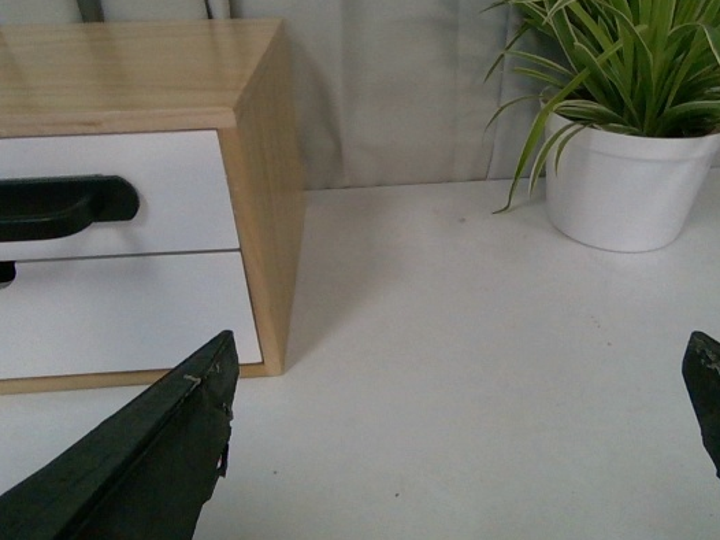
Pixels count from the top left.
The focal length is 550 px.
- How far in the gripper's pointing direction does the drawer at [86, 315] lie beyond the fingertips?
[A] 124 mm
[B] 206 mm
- [B] 206 mm
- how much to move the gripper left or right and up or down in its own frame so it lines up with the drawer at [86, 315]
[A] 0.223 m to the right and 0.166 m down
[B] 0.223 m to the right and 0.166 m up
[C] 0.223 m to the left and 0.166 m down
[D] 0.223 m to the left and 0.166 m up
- [C] 0.223 m to the left and 0.166 m down
